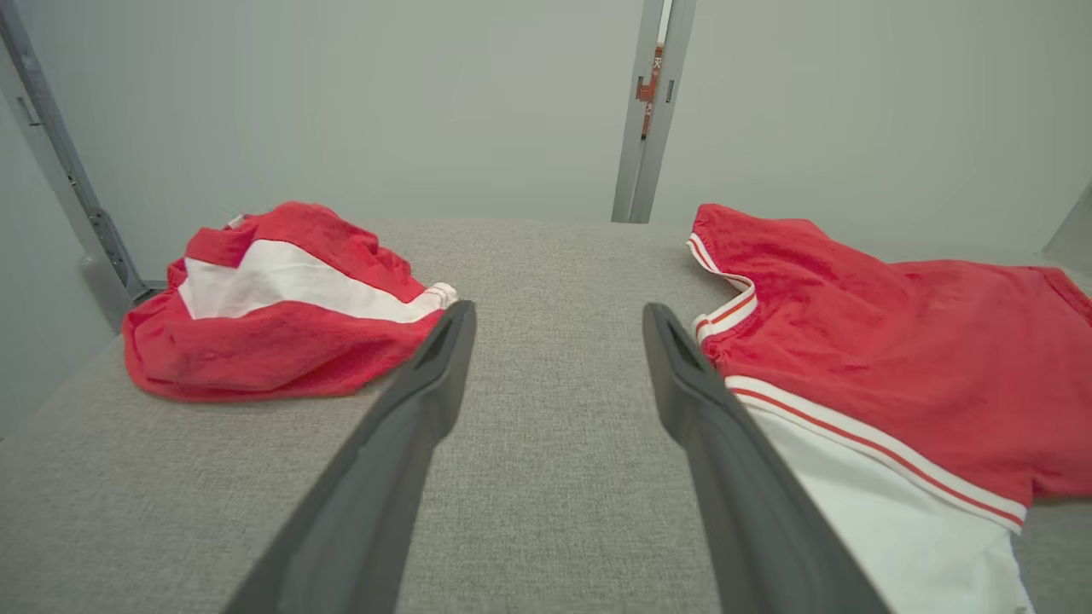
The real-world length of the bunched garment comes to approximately 23.4 cm.
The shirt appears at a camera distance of 25.8 cm.
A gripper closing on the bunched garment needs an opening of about 11.2 cm.
